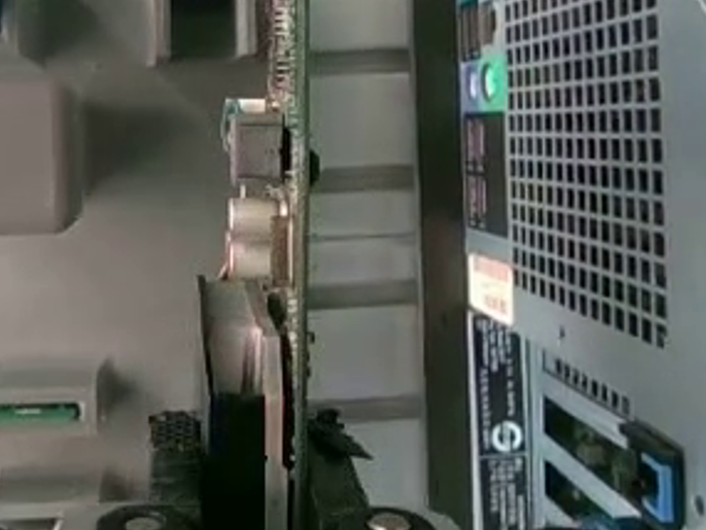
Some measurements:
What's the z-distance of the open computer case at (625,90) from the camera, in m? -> 0.215m
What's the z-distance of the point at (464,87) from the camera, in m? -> 0.317m
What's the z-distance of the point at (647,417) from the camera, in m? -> 0.217m
